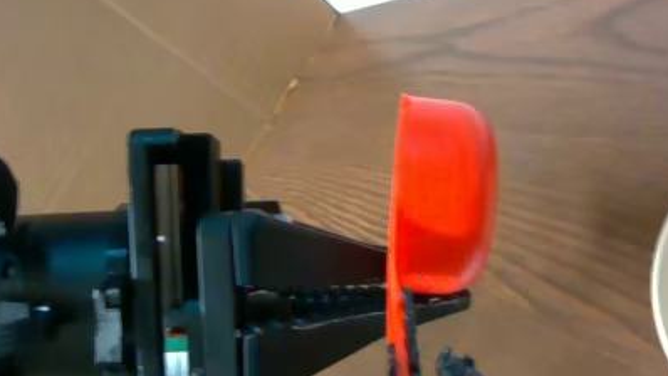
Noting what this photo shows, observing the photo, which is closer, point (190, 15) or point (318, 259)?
point (318, 259)

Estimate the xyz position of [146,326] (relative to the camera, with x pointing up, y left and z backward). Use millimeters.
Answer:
(-38, 51, -144)

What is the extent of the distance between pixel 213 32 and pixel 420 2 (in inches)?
12.12

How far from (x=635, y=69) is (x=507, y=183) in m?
0.126

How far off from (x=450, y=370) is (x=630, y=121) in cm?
38.3

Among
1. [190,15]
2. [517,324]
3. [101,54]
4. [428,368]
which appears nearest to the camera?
[517,324]

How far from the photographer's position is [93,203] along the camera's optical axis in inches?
30.42

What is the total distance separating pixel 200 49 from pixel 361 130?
0.307 metres

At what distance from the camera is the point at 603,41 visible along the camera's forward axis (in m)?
0.470

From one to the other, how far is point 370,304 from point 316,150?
22.82 inches

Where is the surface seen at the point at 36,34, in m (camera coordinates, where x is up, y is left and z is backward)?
(0.202, 0.392, -0.709)

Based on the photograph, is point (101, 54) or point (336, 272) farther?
point (101, 54)

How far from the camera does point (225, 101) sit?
0.855 m

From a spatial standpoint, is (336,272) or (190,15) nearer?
(336,272)

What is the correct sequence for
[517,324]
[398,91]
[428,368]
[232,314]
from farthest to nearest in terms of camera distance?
1. [398,91]
2. [428,368]
3. [517,324]
4. [232,314]

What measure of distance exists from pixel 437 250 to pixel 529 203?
301mm

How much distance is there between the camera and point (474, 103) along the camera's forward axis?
1.806 ft

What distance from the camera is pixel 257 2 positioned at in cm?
85.7

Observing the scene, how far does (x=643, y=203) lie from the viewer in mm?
365

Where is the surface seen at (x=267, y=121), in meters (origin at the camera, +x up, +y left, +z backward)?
(0.107, 0.109, -0.894)

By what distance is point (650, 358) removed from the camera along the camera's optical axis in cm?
31.1

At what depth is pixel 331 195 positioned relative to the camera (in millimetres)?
649

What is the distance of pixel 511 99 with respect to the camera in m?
0.511
